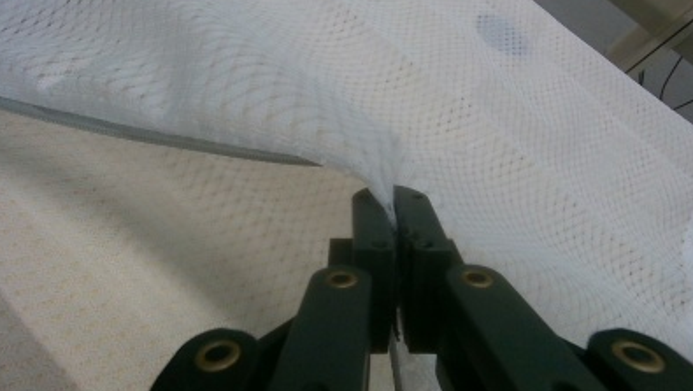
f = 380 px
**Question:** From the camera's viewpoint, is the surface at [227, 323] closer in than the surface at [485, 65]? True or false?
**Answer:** True.

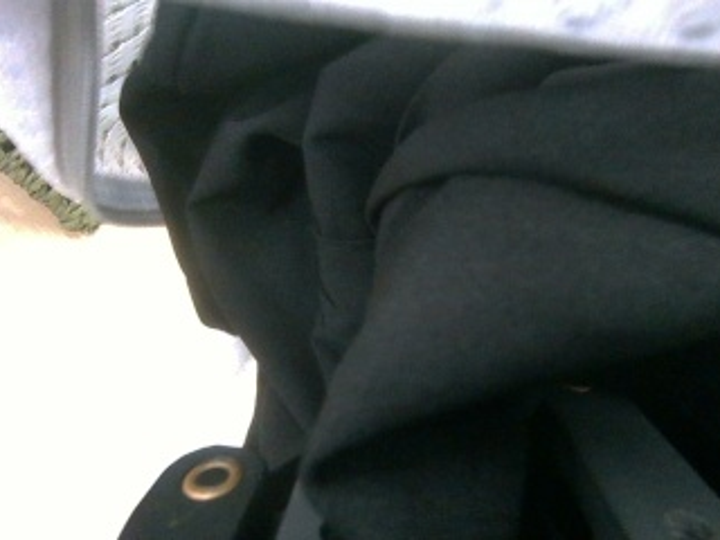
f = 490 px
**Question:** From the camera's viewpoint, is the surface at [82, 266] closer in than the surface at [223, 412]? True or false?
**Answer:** False.

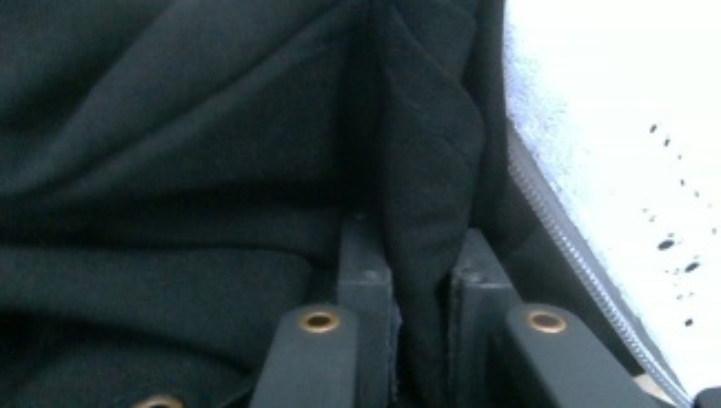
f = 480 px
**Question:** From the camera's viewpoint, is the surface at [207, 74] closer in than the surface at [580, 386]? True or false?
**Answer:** False.

